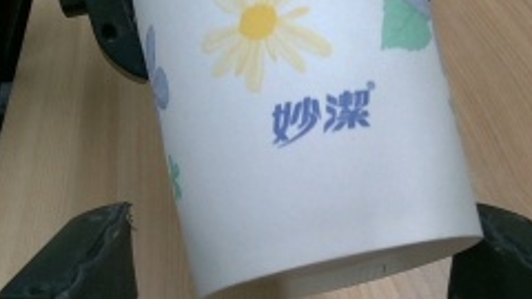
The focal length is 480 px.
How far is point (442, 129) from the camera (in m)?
0.081
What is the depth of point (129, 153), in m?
0.276
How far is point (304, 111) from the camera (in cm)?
7.4
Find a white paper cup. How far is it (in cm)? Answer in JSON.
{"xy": [324, 196], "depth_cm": 7.4}
